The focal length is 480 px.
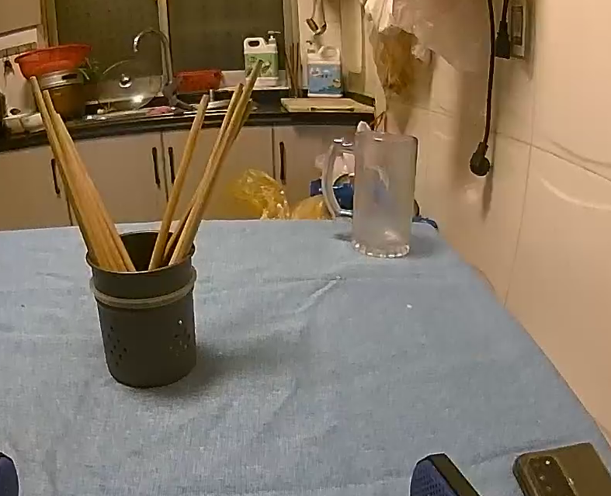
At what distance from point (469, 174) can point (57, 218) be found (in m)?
1.376

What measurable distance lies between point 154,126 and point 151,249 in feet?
4.097

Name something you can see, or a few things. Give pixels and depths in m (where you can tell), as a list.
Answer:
- glass mug (383, 194)
- dark perforated utensil holder (150, 326): 0.319 m
- blue tablecloth (301, 404): 0.336 m
- chopsticks (90, 206): 0.331 m

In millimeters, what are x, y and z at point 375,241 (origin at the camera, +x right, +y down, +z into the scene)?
(89, -10, 606)

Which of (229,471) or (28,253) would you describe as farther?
(28,253)

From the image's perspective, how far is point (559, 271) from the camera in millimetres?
584

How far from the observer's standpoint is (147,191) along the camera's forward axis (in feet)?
5.123

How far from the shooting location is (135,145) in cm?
150.0

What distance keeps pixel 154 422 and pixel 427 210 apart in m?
0.927

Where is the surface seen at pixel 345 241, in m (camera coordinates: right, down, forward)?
(0.054, -0.010, 0.648)

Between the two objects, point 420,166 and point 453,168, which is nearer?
point 453,168

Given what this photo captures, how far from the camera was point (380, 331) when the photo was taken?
1.430ft

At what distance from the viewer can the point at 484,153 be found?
757mm

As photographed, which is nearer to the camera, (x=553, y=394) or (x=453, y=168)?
(x=553, y=394)

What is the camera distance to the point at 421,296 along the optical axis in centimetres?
50.5

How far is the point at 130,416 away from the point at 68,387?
6.7 centimetres

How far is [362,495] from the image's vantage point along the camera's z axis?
257 millimetres

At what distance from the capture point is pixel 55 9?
1804mm
